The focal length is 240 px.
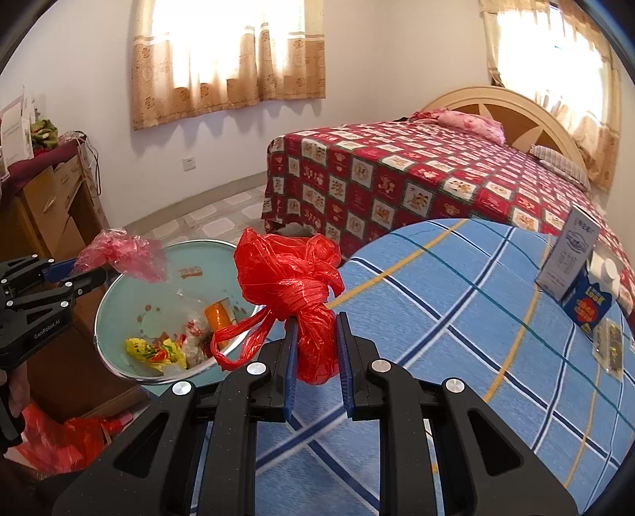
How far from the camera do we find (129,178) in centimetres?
117.8

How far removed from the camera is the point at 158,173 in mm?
1318

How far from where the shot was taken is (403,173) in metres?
0.606

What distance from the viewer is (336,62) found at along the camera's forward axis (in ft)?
5.664

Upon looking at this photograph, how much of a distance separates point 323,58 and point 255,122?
82.3cm

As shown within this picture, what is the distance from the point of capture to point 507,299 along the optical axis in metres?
0.221

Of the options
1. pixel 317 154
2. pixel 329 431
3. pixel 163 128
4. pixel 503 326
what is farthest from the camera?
pixel 163 128

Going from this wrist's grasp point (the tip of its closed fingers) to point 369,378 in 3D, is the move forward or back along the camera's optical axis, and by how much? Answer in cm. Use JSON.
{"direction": "back", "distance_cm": 5.9}

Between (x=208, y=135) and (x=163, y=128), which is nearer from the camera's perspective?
(x=163, y=128)

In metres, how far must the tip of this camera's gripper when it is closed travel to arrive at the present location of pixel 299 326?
0.023

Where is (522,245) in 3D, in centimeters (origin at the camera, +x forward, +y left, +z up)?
(29.7, -34.5, 2.5)

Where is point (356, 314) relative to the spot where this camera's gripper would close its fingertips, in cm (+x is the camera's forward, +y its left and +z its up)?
(7.9, -3.6, -1.0)

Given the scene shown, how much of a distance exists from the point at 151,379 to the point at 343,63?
102.24 inches

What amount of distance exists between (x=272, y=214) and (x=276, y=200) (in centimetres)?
8.5

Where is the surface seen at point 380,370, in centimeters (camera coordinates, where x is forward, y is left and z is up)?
(7.1, -2.1, -3.5)

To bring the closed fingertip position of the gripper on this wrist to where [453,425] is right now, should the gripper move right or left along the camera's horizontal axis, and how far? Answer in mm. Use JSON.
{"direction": "right", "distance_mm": 35}

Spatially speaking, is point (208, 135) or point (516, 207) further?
point (208, 135)

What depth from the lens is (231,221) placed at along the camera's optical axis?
151.4cm

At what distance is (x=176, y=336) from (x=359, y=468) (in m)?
0.372

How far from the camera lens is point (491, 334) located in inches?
7.49

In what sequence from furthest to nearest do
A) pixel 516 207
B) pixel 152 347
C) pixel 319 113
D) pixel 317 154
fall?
pixel 319 113
pixel 317 154
pixel 516 207
pixel 152 347

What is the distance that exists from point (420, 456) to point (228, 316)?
364 mm

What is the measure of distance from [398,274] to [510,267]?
0.186 metres

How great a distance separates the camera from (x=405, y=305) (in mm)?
217

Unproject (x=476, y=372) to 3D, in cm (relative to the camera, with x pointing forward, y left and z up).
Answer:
(16.3, -14.2, -9.8)

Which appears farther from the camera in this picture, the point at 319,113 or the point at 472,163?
the point at 319,113

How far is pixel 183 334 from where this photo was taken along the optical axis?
0.344m
